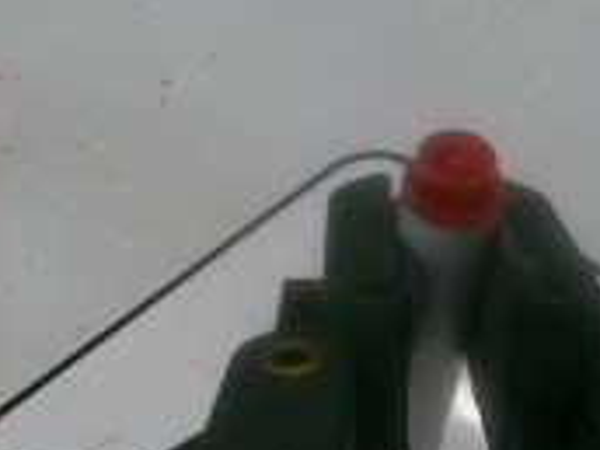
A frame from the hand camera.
**Question:** What's the z-distance of the spot at (x=116, y=15) from the camera?
**Answer:** About 14.1 in

**Question:** How far from the camera would you say the red cap is?
**Answer:** About 3.4 in

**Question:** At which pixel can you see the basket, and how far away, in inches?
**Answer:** The camera can't see the basket from here.

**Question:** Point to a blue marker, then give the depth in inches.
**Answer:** I don't see any blue marker in this image.

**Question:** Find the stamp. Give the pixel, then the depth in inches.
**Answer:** I can't tell, because I don't see any stamp.

**Question:** At which pixel can you see the white marker, and how far away, in inches?
**Answer:** (x=434, y=326), 3.7 in

